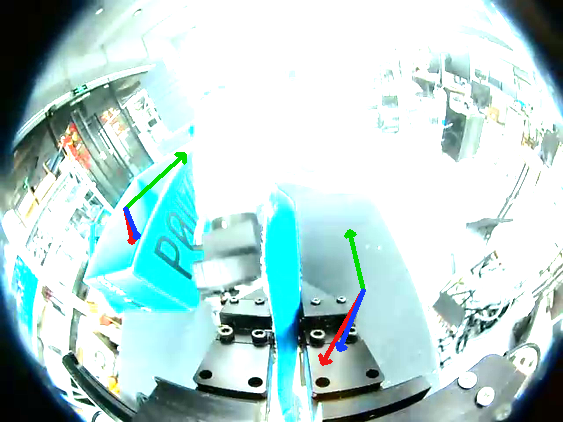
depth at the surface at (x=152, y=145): 3039 mm
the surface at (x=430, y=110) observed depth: 1440 mm
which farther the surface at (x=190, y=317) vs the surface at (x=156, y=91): the surface at (x=156, y=91)
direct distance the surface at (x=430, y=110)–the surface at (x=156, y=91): 2838 mm
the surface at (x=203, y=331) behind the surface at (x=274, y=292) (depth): 177 mm
